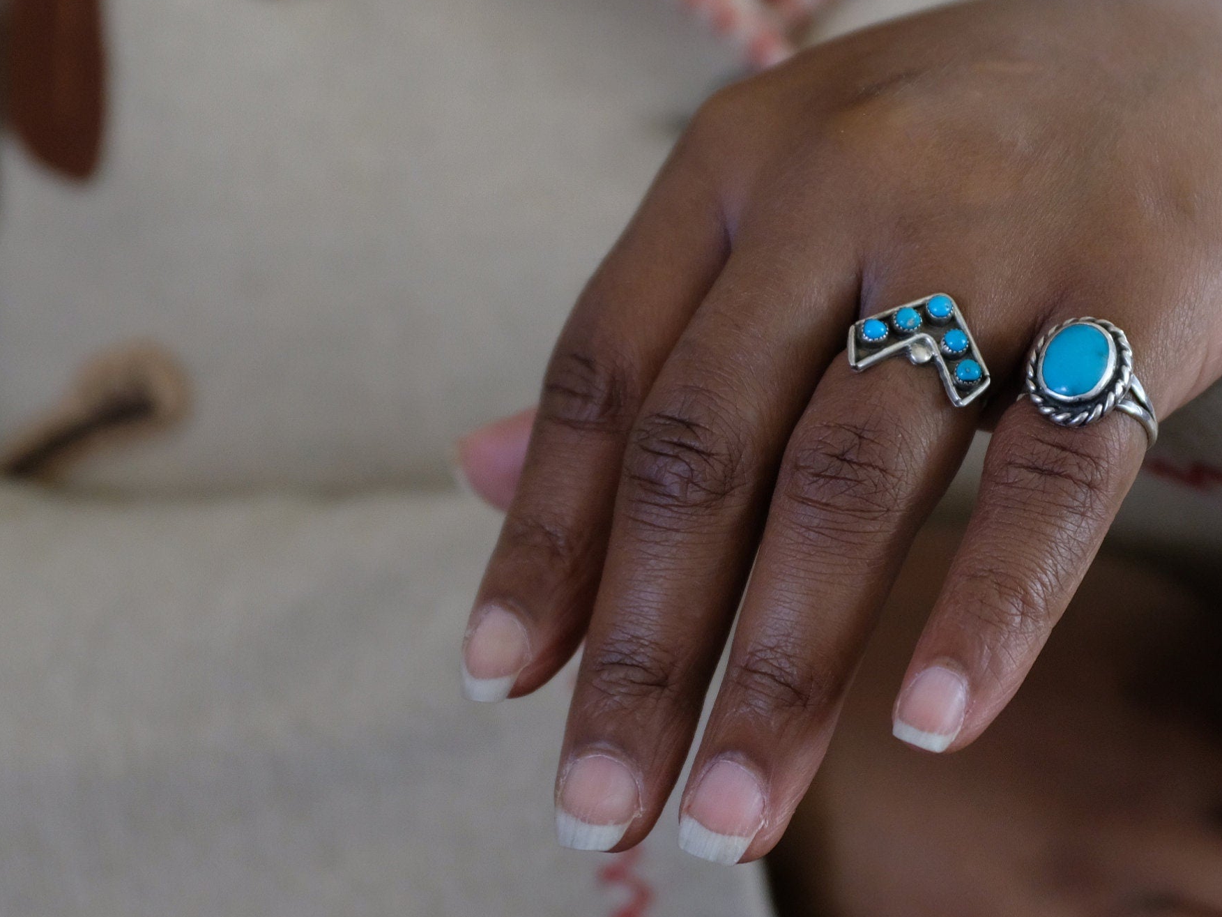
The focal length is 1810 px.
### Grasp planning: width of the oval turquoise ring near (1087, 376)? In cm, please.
2.0

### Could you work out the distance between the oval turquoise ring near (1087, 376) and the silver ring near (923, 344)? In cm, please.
2.3

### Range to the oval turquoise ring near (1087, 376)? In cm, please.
24.8

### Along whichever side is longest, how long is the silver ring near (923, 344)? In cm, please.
2.1

